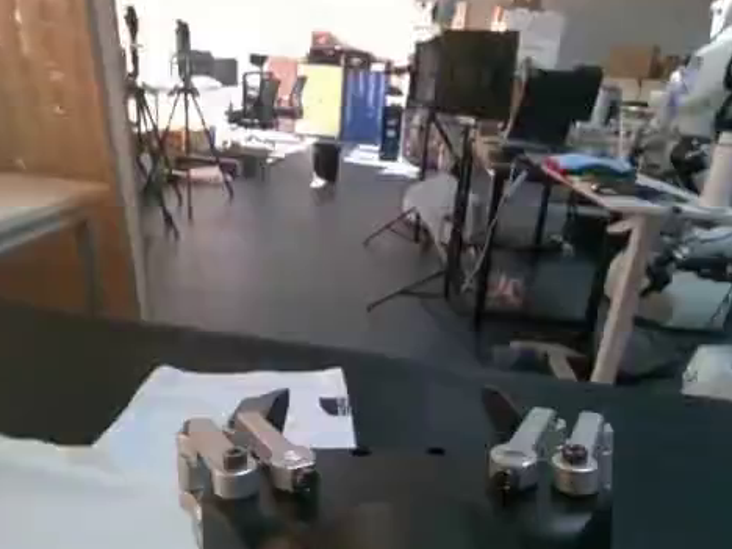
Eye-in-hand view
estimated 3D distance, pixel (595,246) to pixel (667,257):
2.22 metres.
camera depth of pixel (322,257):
3.28 metres.
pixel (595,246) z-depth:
3.82 metres.
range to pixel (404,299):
2.71 metres.
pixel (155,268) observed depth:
2.94 metres.
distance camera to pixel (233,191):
4.71 metres.
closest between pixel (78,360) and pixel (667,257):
Pixel (78,360).
